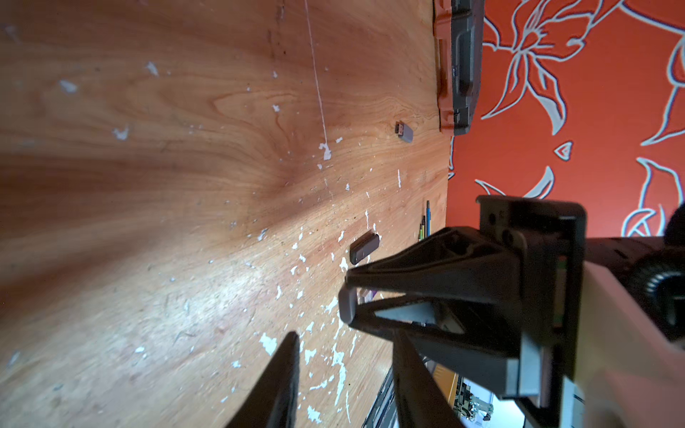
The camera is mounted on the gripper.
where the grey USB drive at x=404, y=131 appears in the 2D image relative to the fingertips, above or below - above
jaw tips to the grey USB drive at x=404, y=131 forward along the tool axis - 27.3 centimeters
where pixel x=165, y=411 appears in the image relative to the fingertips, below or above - below
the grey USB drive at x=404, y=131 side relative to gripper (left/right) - right
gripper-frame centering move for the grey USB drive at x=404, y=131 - 8.0 centimeters to the right and 2.6 centimeters up
